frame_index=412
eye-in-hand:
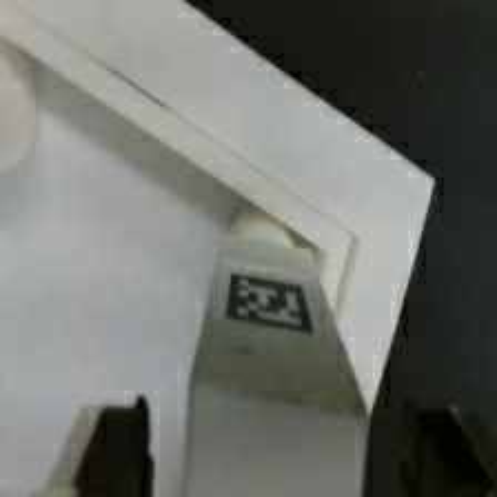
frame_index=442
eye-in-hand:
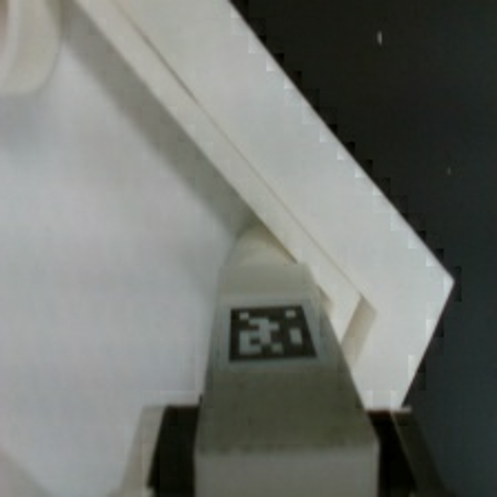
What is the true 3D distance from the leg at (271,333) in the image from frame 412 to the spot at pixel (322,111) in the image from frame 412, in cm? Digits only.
5.9
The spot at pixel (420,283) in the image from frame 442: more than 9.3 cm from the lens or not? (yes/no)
yes
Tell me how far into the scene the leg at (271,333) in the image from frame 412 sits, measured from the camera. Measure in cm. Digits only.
7.6
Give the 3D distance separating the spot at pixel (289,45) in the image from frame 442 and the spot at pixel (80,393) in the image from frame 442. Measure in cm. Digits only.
12.5
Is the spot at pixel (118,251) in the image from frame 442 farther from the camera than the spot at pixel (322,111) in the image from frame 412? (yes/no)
yes
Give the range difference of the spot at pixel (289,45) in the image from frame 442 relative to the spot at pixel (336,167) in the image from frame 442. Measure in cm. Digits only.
2.2
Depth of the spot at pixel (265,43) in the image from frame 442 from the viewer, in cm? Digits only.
13.9
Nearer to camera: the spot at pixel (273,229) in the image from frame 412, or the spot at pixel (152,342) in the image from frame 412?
spot at pixel (273,229) in the image from frame 412
